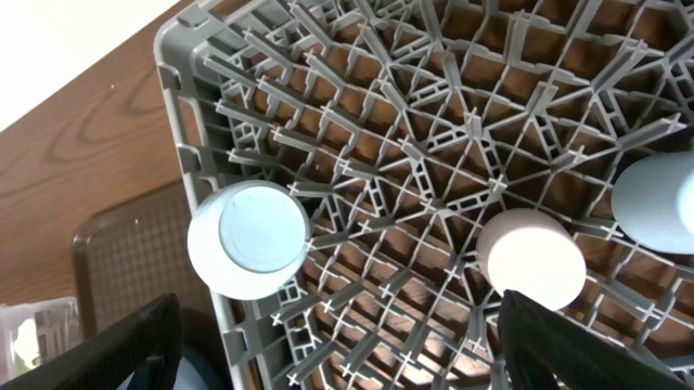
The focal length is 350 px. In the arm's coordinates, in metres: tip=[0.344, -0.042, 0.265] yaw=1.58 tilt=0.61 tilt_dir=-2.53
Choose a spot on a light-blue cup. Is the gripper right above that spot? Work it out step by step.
Light-blue cup: pixel (654, 185)
Going straight down, the gripper lands at: (446, 246)
Offset right in the picture ~ 0.139 m
Offset up in the picture ~ 0.049 m
Picture right, in the arm's axes = (cos(yaw), sin(yaw)) = (cos(1.58), sin(1.58)) = (-0.009, 1.000)
Picture up, in the arm's axes = (-sin(yaw), cos(yaw)) = (-1.000, -0.009)
Move = offset right * picture right + offset up * picture up = 0.139 * (-0.009, 1.000) + 0.049 * (-1.000, -0.009) = (-0.050, 0.139) m
New position = tip + move = (0.344, -0.042) + (-0.050, 0.139) = (0.294, 0.097) m
Distance to move = sqrt((-0.050)**2 + 0.139**2) = 0.148 m
Lined up (within 0.02 m)? 0.148 >= 0.02, so no
